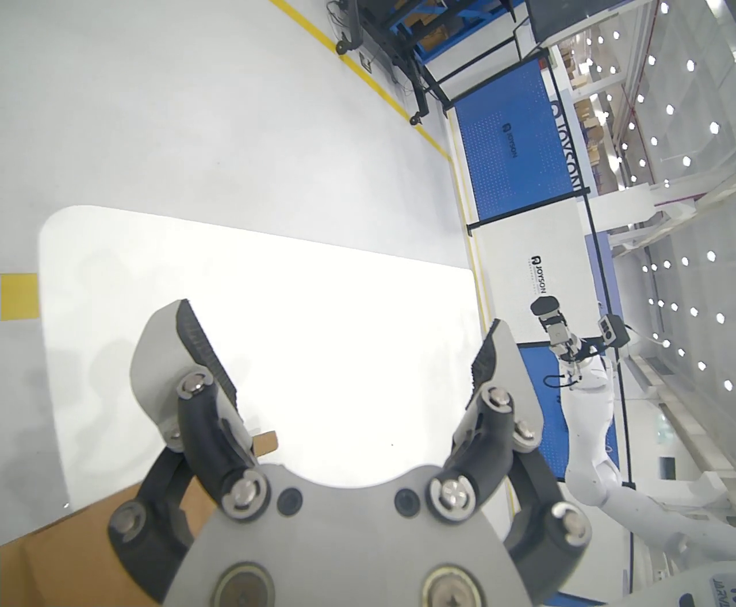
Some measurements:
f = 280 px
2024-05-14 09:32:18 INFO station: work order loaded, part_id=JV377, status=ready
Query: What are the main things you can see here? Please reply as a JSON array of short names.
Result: ["robot gripper", "white table", "brown cardboard", "robot arm", "partition panels", "wheeled rack", "floor markings", "ceiling lights"]
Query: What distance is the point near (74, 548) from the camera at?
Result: About 14.4 cm.
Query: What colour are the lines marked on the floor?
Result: The lines on the floor are yellow.
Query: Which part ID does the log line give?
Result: JV377
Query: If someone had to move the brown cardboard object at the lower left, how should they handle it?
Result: Hold it gently but securely, without squeezing hard enough to crush or crease it.
